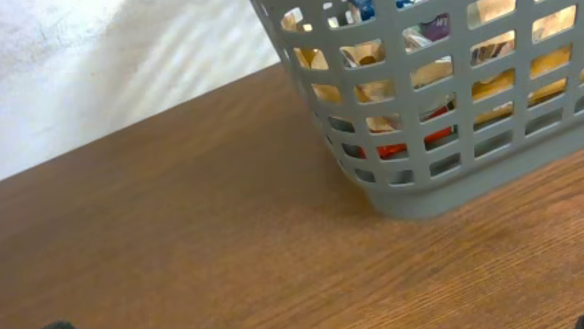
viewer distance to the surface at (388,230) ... 0.32 m
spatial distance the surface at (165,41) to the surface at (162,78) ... 0.05 m
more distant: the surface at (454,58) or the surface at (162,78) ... the surface at (162,78)
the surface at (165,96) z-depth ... 0.62 m
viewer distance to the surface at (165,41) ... 0.58 m
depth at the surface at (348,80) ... 0.23 m
